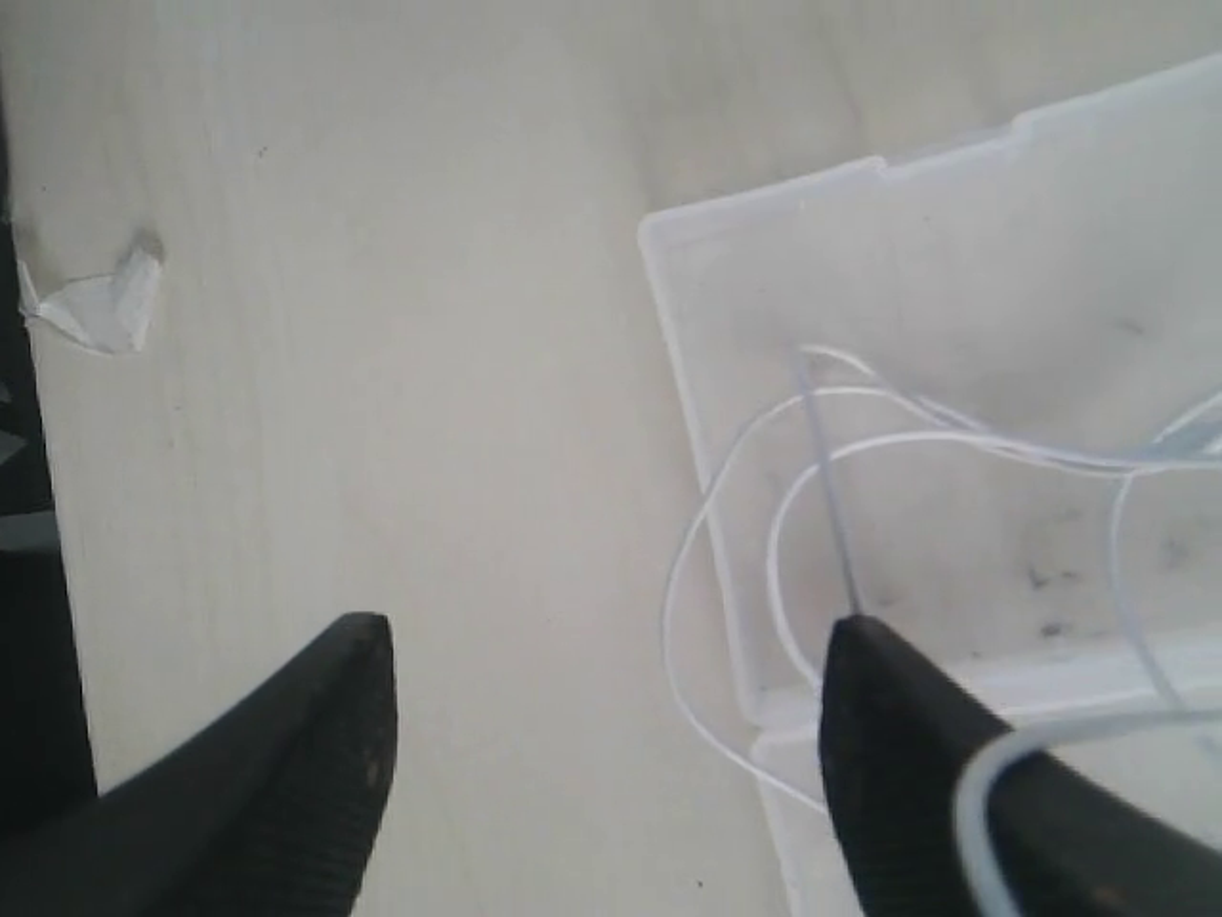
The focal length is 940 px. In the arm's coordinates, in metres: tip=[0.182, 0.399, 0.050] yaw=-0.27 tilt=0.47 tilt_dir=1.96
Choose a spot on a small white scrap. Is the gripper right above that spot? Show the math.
Small white scrap: at (92, 306)
Spot straight below the gripper: (698, 590)
Gap right in the picture ≈ -0.147 m
Gap up in the picture ≈ 0.058 m
Picture right, in the arm's axes = (cos(yaw), sin(yaw)) = (cos(-0.27), sin(-0.27)) = (0.964, -0.267)
Picture up, in the arm's axes = (-sin(yaw), cos(yaw)) = (0.267, 0.964)
Move = gap right · picture right + gap up · picture up = -0.147 · (0.964, -0.267) + 0.058 · (0.267, 0.964) = (-0.126, 0.095) m
New position = tip + move = (0.182, 0.399) + (-0.126, 0.095) = (0.056, 0.494) m
Distance to move = √((-0.126)² + 0.095²) = 0.158 m
Lined up (within 0.02 m)? 0.158 ≥ 0.02, so no
